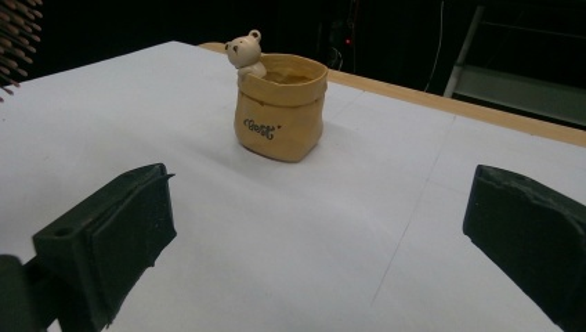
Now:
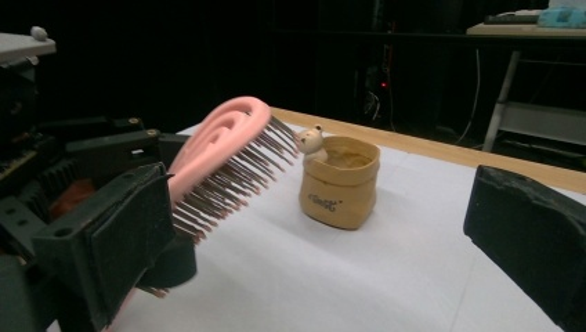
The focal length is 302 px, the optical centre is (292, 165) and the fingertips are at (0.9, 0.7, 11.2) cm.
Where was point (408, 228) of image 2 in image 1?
[355, 163]
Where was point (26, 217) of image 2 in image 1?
out of view
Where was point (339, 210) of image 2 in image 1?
[277, 138]
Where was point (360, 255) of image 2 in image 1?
[298, 188]
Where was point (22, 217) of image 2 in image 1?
out of view
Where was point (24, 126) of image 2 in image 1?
out of view
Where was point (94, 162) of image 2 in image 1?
out of view
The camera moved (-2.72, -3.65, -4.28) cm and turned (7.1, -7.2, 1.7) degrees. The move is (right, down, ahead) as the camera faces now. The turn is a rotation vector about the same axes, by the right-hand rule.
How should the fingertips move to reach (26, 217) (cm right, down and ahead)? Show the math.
Match in image 1: out of view, so can't triangulate
Depth by eye ≈ 11.8 cm
Right of the camera = (x − centre x) × depth ÷ focal length = (26 − 292) × 11.8 ÷ 302 = -10.4 cm
Down from the camera = (y − centre y) × depth ÷ focal length = (217 − 165) × 11.8 ÷ 302 = 2.0 cm
Offset = (right, down, depth) − fingertips = (-10.4, 2.0, 11.8) − (0.9, 0.7, 11.2) = (-11.3, 1.3, 0.6) cm
Between the fingers? no
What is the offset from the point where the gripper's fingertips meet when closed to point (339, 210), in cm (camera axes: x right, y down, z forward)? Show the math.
Match in image 1: (277, 138)
Lens distortion: small
Without the rotation = (277, 138) rotated by (-7.1, 7.2, -1.7) degrees = (315, 175)
Parallax in y = 175 − 210 = -35 px
Pixels from centre = 175 − 165 = 10 px
Depth = (focal length × move down − pixels from centre × move ahead) ÷ parallax = (302 × (-3.65) − 10 × (-4.28)) ÷ (-35) = (-1102.3 − (-42.8)) ÷ (-35) = -1059.5 ÷ (-35) = 30.3 cm
Right of the camera = (x − centre x) × depth ÷ focal length = (339 − 292) × 30.3 ÷ 302 = 4.7 cm
Down from the camera = (y − centre y) × depth ÷ focal length = (210 − 165) × 30.3 ÷ 302 = 4.5 cm
Offset = (right, down, depth) − fingertips = (4.7, 4.5, 30.3) − (0.9, 0.7, 11.2) = (3.8, 3.8, 19.1) cm
Between the fingers? no
